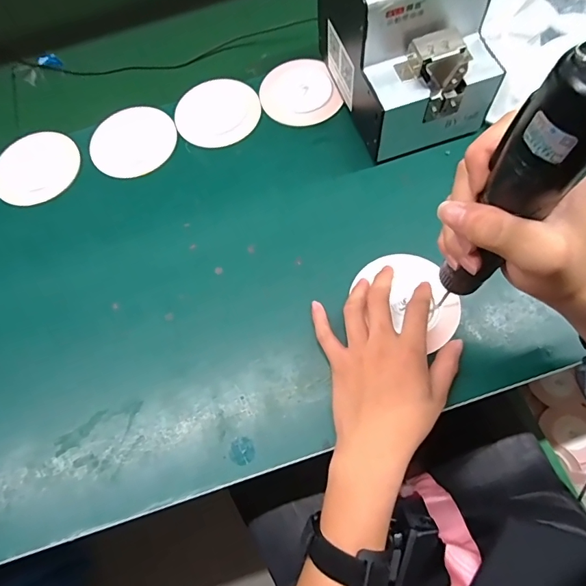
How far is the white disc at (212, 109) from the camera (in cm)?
51.2
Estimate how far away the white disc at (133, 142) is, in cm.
50.6
